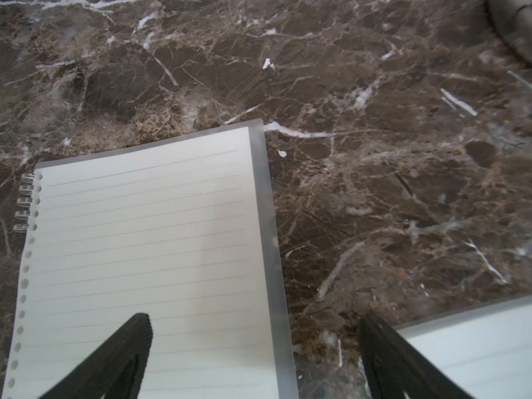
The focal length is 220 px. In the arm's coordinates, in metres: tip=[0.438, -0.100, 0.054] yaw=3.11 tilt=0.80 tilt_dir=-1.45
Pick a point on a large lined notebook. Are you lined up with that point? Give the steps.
Large lined notebook: pixel (148, 227)
Spot straight below the gripper: (264, 311)
Offset right in the image: about -0.084 m
Offset up in the image: about 0.050 m
Image right, in the arm's axes = (cos(yaw), sin(yaw)) = (cos(3.11), sin(3.11)) = (-1.000, 0.032)
Image up, in the arm's axes = (-sin(yaw), cos(yaw)) = (-0.032, -1.000)
Move = offset right * image right + offset up * image up = -0.084 * (-1.000, 0.032) + 0.050 * (-0.032, -1.000) = (0.082, -0.053) m
New position = tip + move = (0.438, -0.100) + (0.082, -0.053) = (0.520, -0.153) m
Distance to move = sqrt(0.082^2 + (-0.053)^2) = 0.098 m
Lined up (within 0.02 m)? 0.098 >= 0.02, so no
